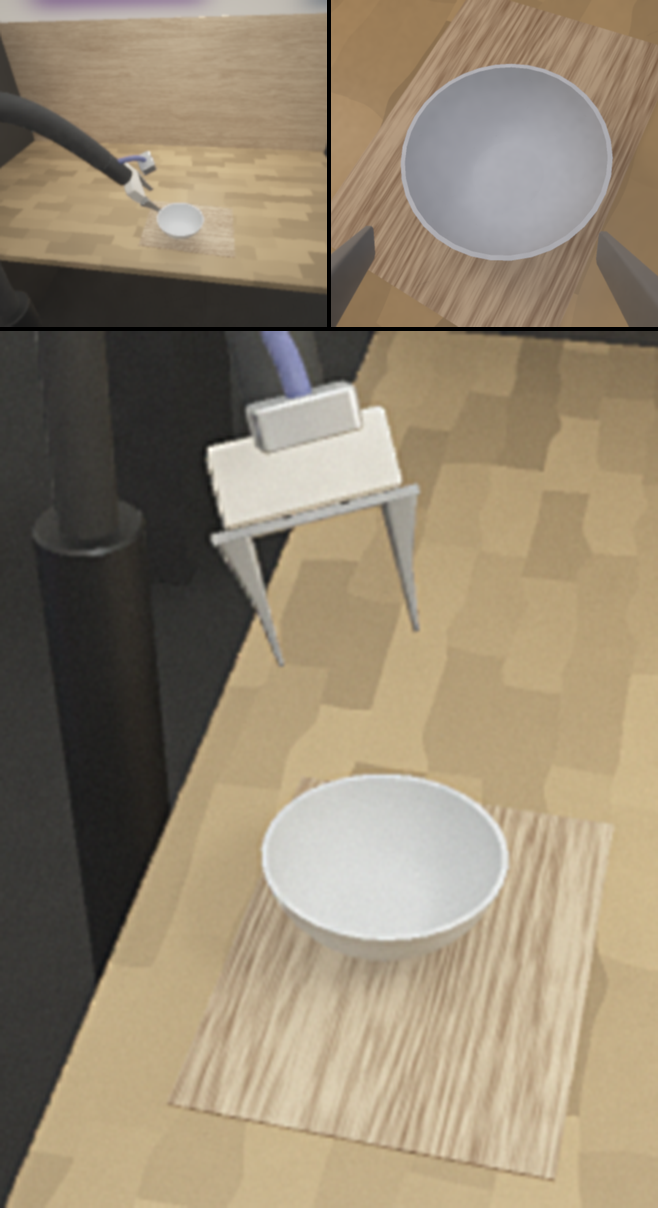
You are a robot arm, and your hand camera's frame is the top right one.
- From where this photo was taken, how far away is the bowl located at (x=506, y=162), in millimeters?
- The bowl located at (x=506, y=162) sits about 283 mm away.
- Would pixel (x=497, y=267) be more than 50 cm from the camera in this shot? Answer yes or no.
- no
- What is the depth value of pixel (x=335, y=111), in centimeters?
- It's 32.8 cm away.
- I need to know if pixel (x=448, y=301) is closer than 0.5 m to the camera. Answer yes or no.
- yes
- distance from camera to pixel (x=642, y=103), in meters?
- It's about 0.293 m away.
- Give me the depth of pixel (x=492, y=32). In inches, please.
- About 13.3 in.
